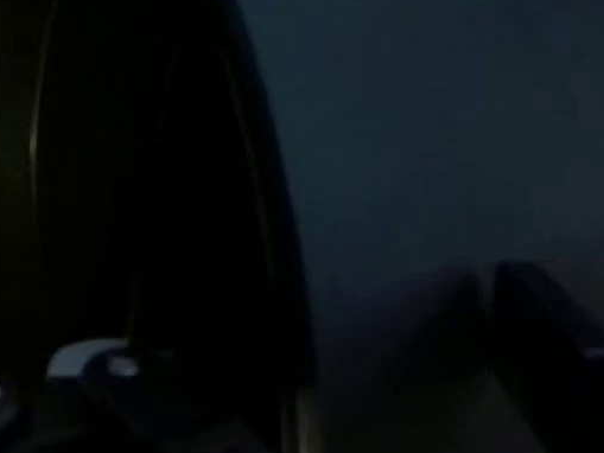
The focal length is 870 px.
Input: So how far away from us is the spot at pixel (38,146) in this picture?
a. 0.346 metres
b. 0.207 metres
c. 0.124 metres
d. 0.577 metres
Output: a. 0.346 metres
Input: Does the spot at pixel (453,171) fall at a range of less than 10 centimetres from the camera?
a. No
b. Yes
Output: a. No
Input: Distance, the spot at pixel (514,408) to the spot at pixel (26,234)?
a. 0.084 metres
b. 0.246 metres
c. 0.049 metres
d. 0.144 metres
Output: b. 0.246 metres
